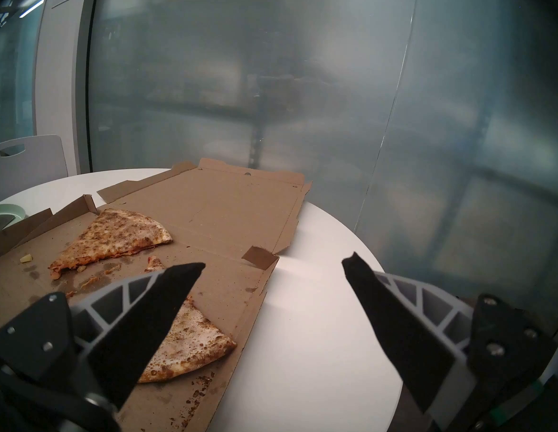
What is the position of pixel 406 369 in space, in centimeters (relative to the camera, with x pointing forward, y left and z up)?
(6.7, -4.1, -4.9)

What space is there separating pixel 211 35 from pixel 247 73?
0.204 metres

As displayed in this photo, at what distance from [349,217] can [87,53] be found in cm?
142.0

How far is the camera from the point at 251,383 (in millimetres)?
226

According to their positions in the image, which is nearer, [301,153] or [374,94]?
[374,94]

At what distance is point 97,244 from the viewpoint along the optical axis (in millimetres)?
347

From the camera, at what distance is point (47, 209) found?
36.0 centimetres

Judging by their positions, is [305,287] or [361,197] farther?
[361,197]

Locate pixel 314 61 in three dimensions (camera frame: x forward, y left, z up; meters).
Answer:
(0.689, -0.117, 0.495)

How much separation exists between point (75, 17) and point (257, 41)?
964mm

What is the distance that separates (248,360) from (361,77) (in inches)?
30.76

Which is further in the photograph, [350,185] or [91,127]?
[91,127]

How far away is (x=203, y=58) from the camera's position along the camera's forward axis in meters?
0.775

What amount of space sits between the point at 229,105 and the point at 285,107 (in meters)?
0.215

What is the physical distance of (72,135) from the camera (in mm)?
967

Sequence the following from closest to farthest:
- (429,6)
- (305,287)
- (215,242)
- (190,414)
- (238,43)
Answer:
(190,414), (305,287), (215,242), (429,6), (238,43)

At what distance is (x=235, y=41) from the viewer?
2.380ft

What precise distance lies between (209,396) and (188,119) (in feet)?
3.076

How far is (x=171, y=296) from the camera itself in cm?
8.6

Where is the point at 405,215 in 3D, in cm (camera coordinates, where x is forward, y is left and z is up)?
(79.1, -44.3, 0.1)

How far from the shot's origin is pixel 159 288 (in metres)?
0.079

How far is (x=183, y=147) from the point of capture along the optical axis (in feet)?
3.083

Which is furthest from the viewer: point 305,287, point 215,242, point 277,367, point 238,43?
point 238,43
